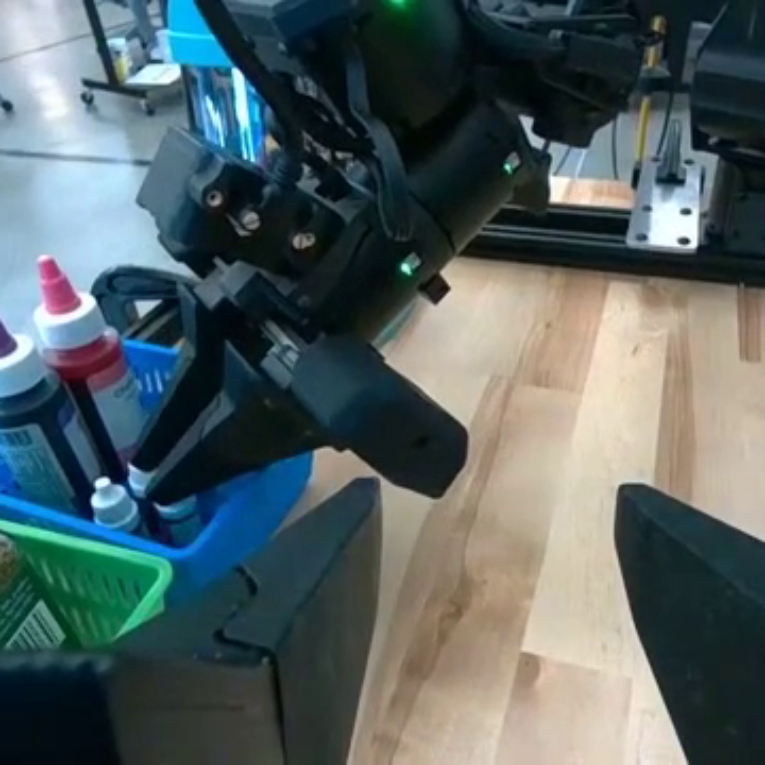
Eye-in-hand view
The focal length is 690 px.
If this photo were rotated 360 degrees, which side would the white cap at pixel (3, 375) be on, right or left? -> left
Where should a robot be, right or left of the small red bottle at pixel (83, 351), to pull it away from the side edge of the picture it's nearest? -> right
